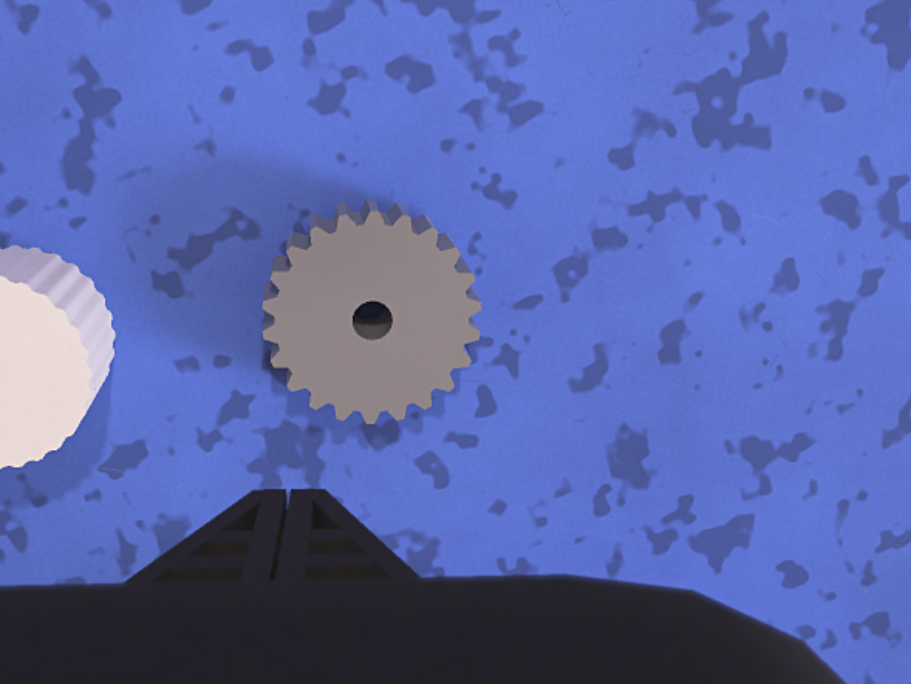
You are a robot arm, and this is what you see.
Lining my fingers up with the gear at <382, 344> takes a sideways move of 0.015 meters to the right.
Along the tool axis, the gear at <382, 344> sits beyond the tool tip by 0.073 meters.
From the fingertips, the distance to the surface at <160, 461> comes to 0.097 meters.
The off-center distance of the surface at <695, 335> from the gripper centerline is 0.084 meters to the right.
The axial distance from the jaws to the surface at <695, 335> is 0.091 meters.
